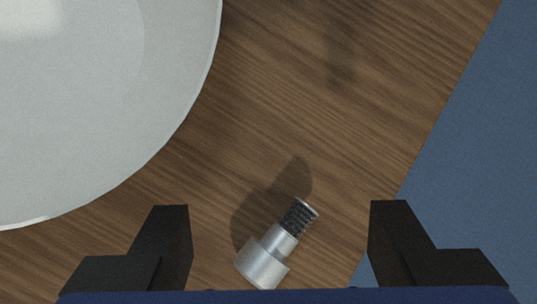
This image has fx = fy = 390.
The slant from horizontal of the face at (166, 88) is 58 deg.
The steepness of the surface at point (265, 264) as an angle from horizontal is 8 deg.
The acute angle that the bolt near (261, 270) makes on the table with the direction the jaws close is 49 deg.
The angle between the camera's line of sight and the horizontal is 81 deg.
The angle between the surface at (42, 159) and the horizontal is 54 deg.
